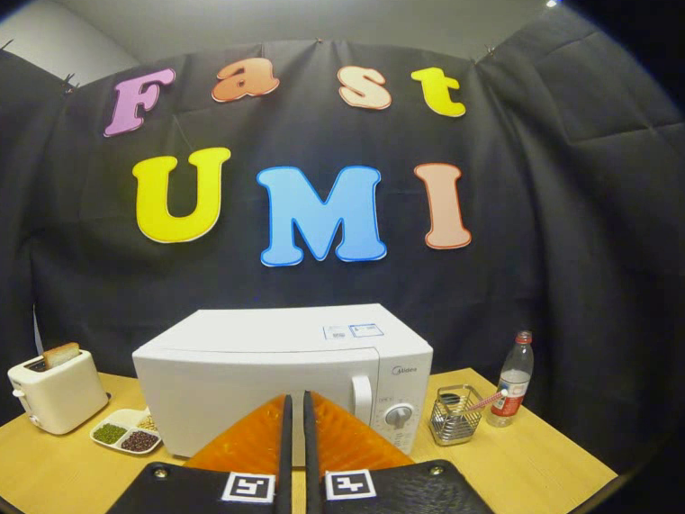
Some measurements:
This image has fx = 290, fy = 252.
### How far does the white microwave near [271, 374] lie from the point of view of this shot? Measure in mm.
306 mm

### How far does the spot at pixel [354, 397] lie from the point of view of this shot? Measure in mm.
307 mm

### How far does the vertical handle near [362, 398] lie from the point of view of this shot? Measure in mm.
300 mm

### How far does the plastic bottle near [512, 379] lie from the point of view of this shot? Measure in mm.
399 mm

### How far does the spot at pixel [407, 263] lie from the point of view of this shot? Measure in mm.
804 mm

